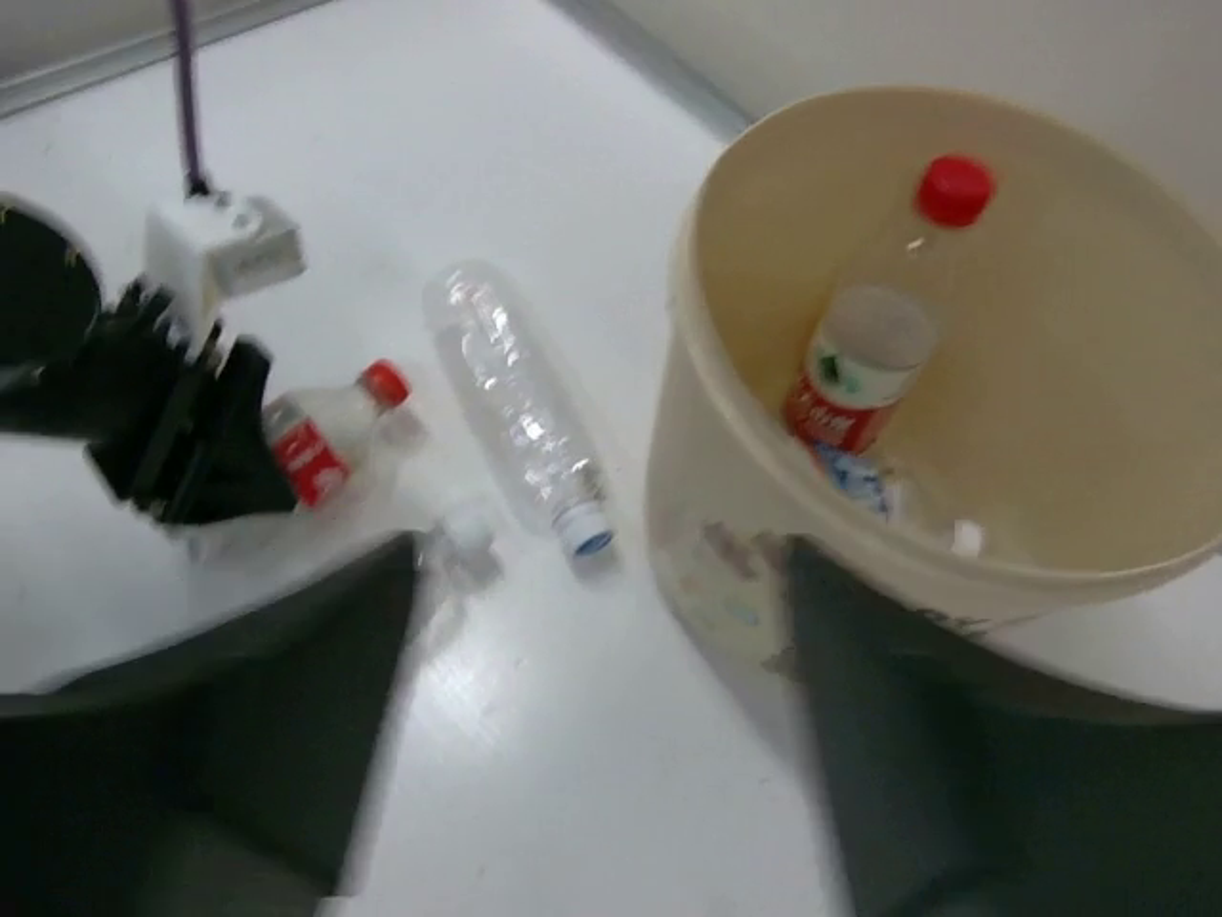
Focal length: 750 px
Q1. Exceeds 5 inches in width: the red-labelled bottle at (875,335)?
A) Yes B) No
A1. B

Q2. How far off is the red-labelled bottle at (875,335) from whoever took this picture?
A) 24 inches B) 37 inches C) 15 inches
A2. C

